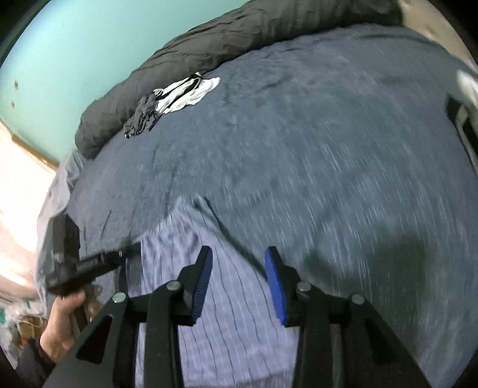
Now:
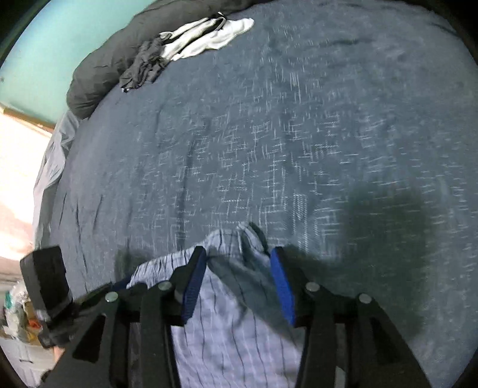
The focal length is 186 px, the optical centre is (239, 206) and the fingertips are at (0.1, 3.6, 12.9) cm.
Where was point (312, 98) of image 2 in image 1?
[242, 129]
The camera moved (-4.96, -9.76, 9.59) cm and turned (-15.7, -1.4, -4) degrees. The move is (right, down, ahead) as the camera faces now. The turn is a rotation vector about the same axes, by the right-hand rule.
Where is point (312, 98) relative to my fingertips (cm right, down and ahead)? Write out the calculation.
Same point in image 1: (242, 129)
Lens distortion: too large to triangulate
Estimated depth ≈ 14.9 cm
Right of the camera ≈ 7.1 cm
Down from the camera ≈ -10.6 cm
From the fingertips = (right, down, depth) − fingertips = (7.1, -10.6, 14.9) − (0.1, 3.6, 12.9) = (7.0, -14.2, 2.0) cm
Between the fingers? no
